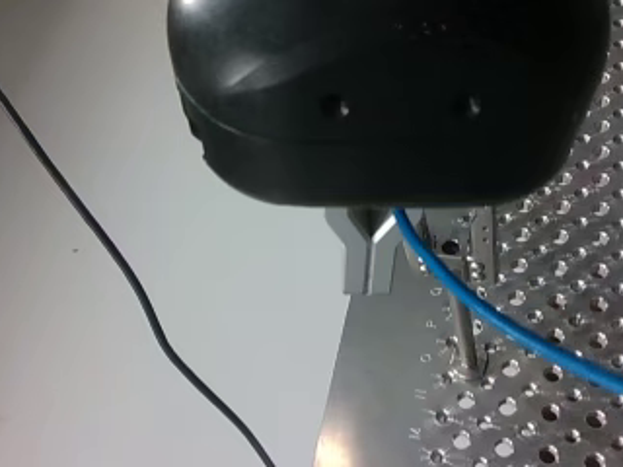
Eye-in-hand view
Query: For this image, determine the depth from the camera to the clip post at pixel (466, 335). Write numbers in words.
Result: twenty-seven centimetres
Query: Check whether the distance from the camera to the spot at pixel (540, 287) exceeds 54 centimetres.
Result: no
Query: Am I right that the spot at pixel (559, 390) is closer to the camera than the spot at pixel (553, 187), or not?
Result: yes
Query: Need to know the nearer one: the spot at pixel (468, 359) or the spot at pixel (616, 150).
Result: the spot at pixel (468, 359)
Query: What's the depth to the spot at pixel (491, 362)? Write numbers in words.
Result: thirty centimetres
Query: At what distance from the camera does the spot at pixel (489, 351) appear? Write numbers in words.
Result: thirty-one centimetres
